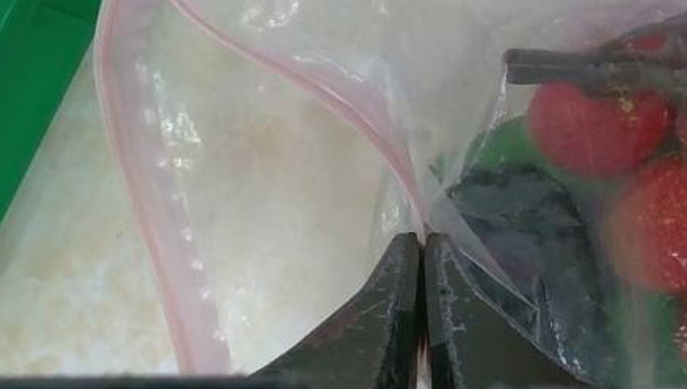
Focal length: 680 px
> Estimate the camera's range to the point at (44, 311). [centimeters] Number only.
36.3
> What depth does the camera see the point at (278, 350) at? [centimeters] Number only.
31.1
> Does the point at (490, 338) or the point at (143, 262) sit farther from the camera?
point at (143, 262)
> For this image, determine the depth of the point at (338, 305). [centimeters] Number only.
30.1
> Report the depth value at the point at (530, 110). [centimeters] Number only.
18.6
> What's the range from the camera to the point at (243, 195)? [centimeters] Number only.
32.1
